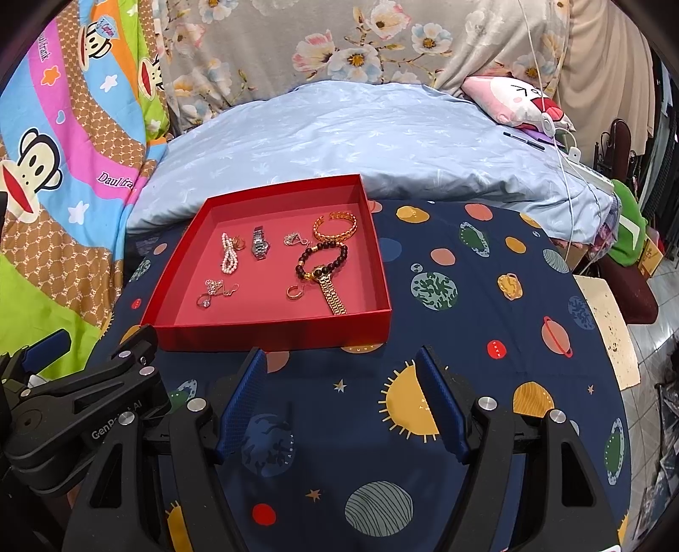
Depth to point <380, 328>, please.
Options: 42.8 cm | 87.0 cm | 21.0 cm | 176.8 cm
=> 21.0 cm
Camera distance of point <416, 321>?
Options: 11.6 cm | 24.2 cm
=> 24.2 cm
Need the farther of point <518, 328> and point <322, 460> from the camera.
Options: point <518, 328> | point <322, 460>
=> point <518, 328>
